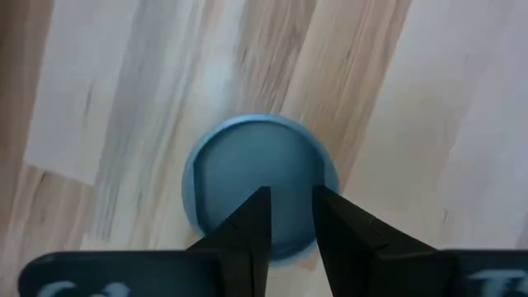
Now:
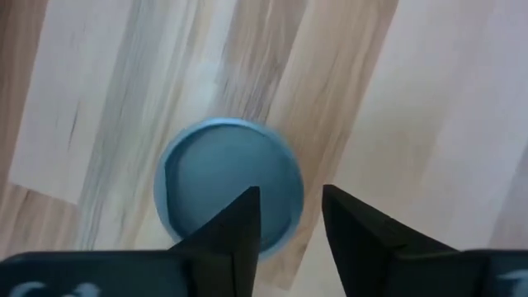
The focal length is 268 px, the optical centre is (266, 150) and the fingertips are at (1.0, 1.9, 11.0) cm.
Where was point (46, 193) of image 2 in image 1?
[62, 174]
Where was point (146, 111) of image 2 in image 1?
[160, 92]
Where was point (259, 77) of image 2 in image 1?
[278, 49]
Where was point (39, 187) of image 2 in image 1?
[54, 168]
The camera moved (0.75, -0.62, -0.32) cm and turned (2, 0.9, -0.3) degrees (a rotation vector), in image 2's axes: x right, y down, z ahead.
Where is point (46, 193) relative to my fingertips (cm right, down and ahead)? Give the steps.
Match in image 1: (62, 174)
Lens distortion: small
With the camera's turn undone = (62, 174) rotated by (-2, -0.9, 0.3) degrees = (54, 183)
Shift in y = 183 - 193 = -10 px
Pixels from centre = 183 - 150 = 33 px
Depth = (focal length * move down - pixels from centre * move ahead) / shift = (268 * (-0.62) - 33 * (-0.32)) / (-10) = (-166.16 - (-10.56)) / (-10) = -155.6 / (-10) = 15.6 cm
Right of the camera: about -13.0 cm
Down from the camera: about 2.5 cm
From the fingertips = (right, down, depth) - fingertips = (-13.0, 2.5, 15.6) - (1.0, 1.9, 11.0) = (-14.0, 0.6, 4.6) cm
Between the fingers? no
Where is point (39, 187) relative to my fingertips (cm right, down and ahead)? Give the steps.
Match in image 1: (54, 168)
Lens distortion: small
With the camera's turn undone = (54, 168) rotated by (-2, -0.9, 0.3) degrees = (46, 177)
Shift in y = 177 - 187 = -10 px
Pixels from centre = 177 - 150 = 27 px
Depth = (focal length * move down - pixels from centre * move ahead) / shift = (268 * (-0.62) - 27 * (-0.32)) / (-10) = (-166.16 - (-8.64)) / (-10) = -157.52 / (-10) = 15.8 cm
Right of the camera: about -13.6 cm
Down from the camera: about 2.2 cm
From the fingertips = (right, down, depth) - fingertips = (-13.6, 2.2, 15.8) - (1.0, 1.9, 11.0) = (-14.6, 0.3, 4.8) cm
Between the fingers? no
